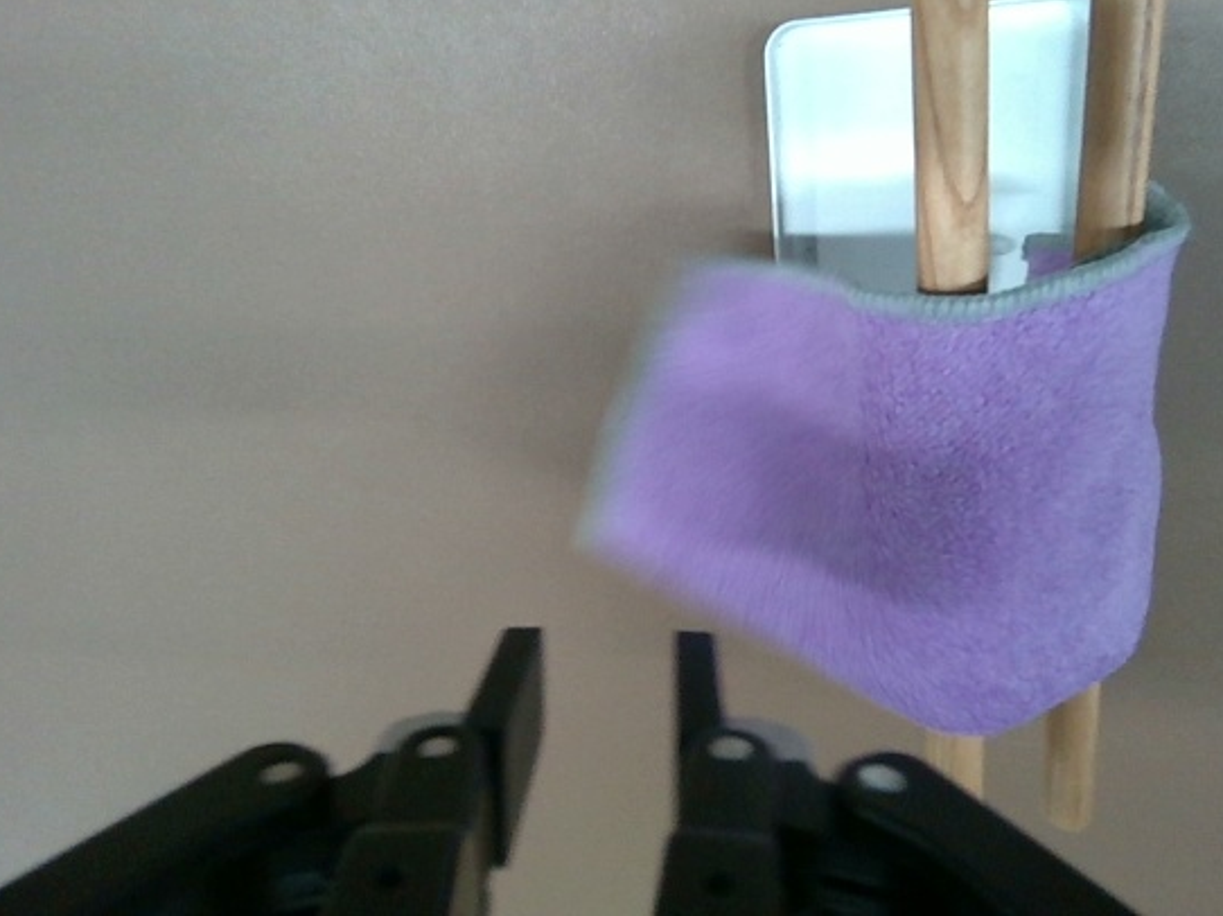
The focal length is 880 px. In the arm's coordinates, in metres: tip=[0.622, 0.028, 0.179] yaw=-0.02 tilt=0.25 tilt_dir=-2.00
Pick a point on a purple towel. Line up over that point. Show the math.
Purple towel: pixel (903, 486)
Going straight down, the gripper lands at: (654, 512)
Gap right in the picture ≈ 0.060 m
Gap up in the picture ≈ 0.027 m
Picture right, in the arm's axes = (cos(yaw), sin(yaw)) = (cos(-0.02), sin(-0.02)) = (1.000, -0.020)
Picture up, in the arm's axes = (-sin(yaw), cos(yaw)) = (0.020, 1.000)
Move = gap right · picture right + gap up · picture up = 0.060 · (1.000, -0.020) + 0.027 · (0.020, 1.000) = (0.061, 0.026) m
Goal = tip + move = (0.622, 0.028) + (0.061, 0.026) = (0.683, 0.054) m
Length of the move = √(0.061² + 0.026²) = 0.066 m
Lined up already (within 0.02 m)? 0.066 ≥ 0.02, so no
